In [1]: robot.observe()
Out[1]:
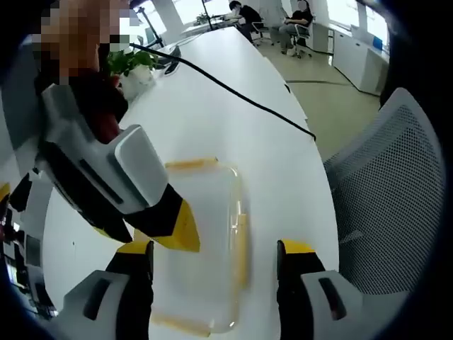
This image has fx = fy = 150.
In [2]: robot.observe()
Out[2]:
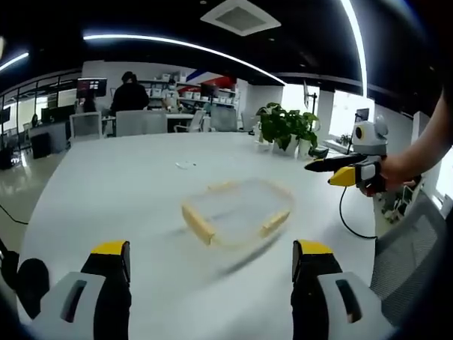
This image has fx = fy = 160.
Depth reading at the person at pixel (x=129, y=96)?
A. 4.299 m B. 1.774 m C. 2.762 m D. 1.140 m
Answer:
B. 1.774 m
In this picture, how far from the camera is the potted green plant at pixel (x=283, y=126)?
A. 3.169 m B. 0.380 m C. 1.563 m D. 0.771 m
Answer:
D. 0.771 m
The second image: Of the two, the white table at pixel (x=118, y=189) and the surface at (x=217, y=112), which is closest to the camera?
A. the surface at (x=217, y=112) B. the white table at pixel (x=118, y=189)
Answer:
B. the white table at pixel (x=118, y=189)
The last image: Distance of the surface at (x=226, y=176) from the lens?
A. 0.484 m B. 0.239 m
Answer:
A. 0.484 m
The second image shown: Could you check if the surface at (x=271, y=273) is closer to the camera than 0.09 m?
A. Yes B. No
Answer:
B. No
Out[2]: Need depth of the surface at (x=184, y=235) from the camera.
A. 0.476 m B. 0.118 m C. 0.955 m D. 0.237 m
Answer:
D. 0.237 m
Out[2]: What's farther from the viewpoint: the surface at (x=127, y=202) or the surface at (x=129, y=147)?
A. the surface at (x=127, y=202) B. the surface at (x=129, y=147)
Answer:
B. the surface at (x=129, y=147)
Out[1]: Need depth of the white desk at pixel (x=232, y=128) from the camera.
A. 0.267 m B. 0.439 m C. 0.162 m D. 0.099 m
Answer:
A. 0.267 m
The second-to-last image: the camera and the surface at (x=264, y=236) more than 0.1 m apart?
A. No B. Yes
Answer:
B. Yes
